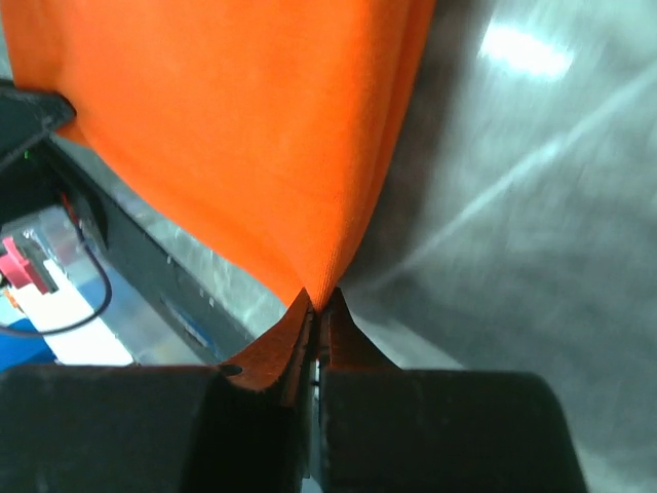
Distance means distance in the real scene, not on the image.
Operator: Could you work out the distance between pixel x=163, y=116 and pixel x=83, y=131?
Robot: 0.099 meters
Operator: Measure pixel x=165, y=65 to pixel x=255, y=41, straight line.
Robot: 0.056 meters
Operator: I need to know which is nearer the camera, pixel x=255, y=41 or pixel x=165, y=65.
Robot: pixel x=255, y=41
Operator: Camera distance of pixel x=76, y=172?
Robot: 0.362 meters
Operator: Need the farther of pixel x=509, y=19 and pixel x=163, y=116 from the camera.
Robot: pixel x=163, y=116
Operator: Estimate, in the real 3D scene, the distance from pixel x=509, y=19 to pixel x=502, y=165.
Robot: 0.030 meters
